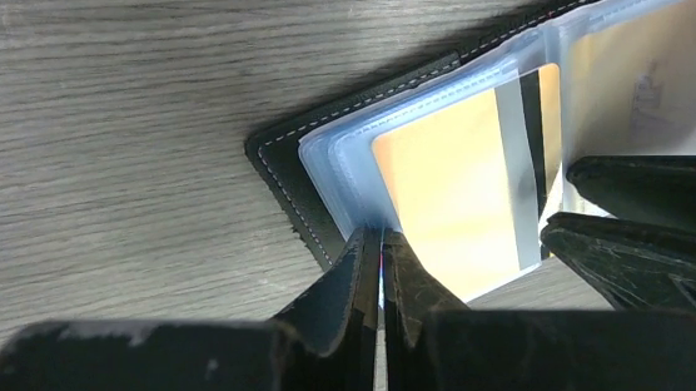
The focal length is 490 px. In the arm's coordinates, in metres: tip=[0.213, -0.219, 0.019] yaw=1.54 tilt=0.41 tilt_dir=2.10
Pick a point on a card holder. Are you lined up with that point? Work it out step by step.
Card holder: at (272, 148)
Spot straight below the gripper: (368, 218)
Error right in the image ≈ -0.027 m
Error up in the image ≈ 0.036 m
Image right, in the arm's axes = (cos(yaw), sin(yaw)) = (cos(1.54), sin(1.54)) = (0.031, 1.000)
Image up, in the arm's axes = (-sin(yaw), cos(yaw)) = (-1.000, 0.031)
Move = error right · image right + error up · image up = -0.027 · (0.031, 1.000) + 0.036 · (-1.000, 0.031) = (-0.037, -0.026) m
Target = tip + move = (0.213, -0.219) + (-0.037, -0.026) = (0.176, -0.245) m
Distance to move = √((-0.037)² + (-0.026)²) = 0.045 m
Lined up (within 0.02 m)? 0.045 ≥ 0.02, so no
